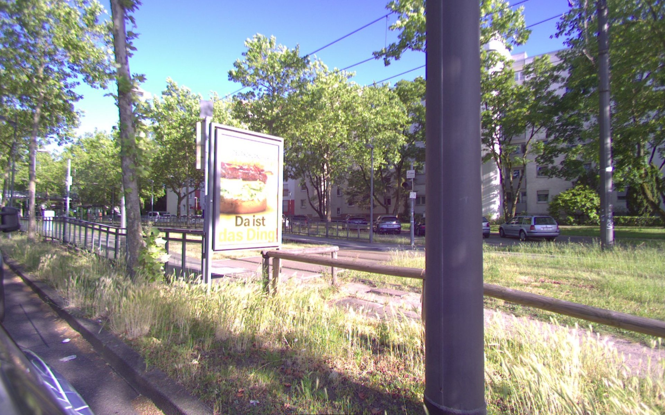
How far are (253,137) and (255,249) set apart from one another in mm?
1853

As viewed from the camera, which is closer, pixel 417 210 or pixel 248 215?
pixel 248 215

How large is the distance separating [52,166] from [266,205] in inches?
2976

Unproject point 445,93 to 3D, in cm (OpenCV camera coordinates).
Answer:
(68, -62, 197)

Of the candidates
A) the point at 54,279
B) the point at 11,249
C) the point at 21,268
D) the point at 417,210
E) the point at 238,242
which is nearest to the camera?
the point at 238,242

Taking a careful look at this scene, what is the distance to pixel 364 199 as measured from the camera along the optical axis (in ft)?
145

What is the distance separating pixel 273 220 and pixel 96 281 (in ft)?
12.3

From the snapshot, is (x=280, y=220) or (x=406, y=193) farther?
(x=406, y=193)

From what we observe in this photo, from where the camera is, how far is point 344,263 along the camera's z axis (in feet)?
31.4

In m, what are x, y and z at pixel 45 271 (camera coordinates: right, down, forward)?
(-5.82, 1.30, 7.15)

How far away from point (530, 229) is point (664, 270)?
1167 cm

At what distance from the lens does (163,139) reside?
28775mm

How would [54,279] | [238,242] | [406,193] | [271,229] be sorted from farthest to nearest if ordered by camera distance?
[406,193]
[54,279]
[271,229]
[238,242]

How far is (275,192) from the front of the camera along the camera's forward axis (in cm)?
624

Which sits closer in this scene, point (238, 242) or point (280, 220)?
point (238, 242)

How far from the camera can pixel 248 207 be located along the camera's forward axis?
5.79m

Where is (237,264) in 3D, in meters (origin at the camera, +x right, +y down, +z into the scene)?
(-2.49, 1.57, 9.56)

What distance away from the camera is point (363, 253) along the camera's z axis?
12.8m

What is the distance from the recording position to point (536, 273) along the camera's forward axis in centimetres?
764

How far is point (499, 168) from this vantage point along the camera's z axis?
37.7 m

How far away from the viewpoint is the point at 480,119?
192 centimetres

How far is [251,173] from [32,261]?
7129mm

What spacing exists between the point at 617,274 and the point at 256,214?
6504 mm
